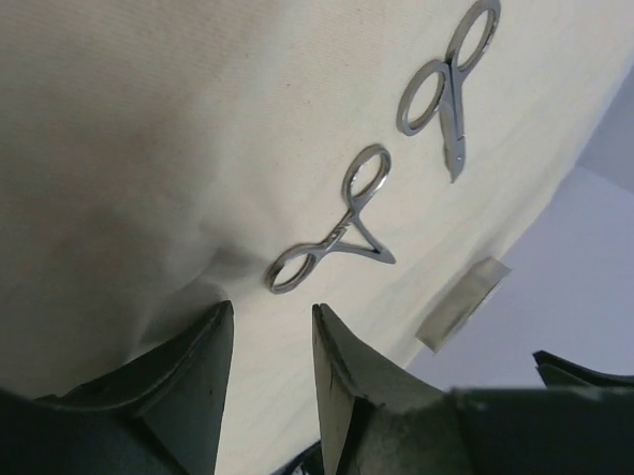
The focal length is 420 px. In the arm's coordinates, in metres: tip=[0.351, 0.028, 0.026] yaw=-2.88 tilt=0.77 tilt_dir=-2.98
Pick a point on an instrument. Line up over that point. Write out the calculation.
Instrument: at (452, 72)
Spot straight below the gripper: (252, 289)
Offset right in the image ~ 0.097 m
Offset up in the image ~ 0.048 m
Image right, in the arm's axes = (cos(yaw), sin(yaw)) = (cos(-2.88), sin(-2.88)) = (-0.966, -0.259)
Image up, in the arm's axes = (-sin(yaw), cos(yaw)) = (0.259, -0.966)
Move = offset right * image right + offset up * image up = 0.097 * (-0.966, -0.259) + 0.048 * (0.259, -0.966) = (-0.081, -0.071) m
Goal = tip + move = (0.351, 0.028) + (-0.081, -0.071) = (0.270, -0.043) m
Distance to move = sqrt((-0.081)**2 + (-0.071)**2) = 0.108 m
Lined up before the move (within 0.02 m)? 0.108 >= 0.02, so no
